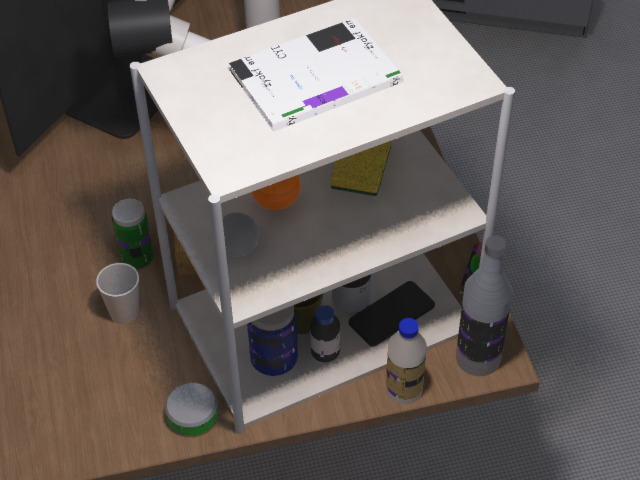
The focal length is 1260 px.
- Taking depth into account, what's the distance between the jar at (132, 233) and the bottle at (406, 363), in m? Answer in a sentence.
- The distance separating the jar at (132, 233) and the bottle at (406, 363) is roughly 0.54 m.
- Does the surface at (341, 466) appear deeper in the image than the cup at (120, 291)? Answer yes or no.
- yes
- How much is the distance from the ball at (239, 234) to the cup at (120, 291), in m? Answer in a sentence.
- Taking depth into account, the ball at (239, 234) and the cup at (120, 291) are 0.42 m apart.
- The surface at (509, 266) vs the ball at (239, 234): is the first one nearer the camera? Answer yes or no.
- no
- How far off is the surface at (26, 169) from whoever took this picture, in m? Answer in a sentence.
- From the lens, the surface at (26, 169) is about 2.40 m away.
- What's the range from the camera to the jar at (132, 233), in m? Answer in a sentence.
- The jar at (132, 233) has a depth from the camera of 2.16 m.
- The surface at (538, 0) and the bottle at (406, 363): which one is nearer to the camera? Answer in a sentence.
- Depth-wise, of the surface at (538, 0) and the bottle at (406, 363), the nearer is the bottle at (406, 363).
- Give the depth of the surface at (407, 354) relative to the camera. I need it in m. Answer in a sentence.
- The estimated depth of the surface at (407, 354) from the camera is 1.96 m.
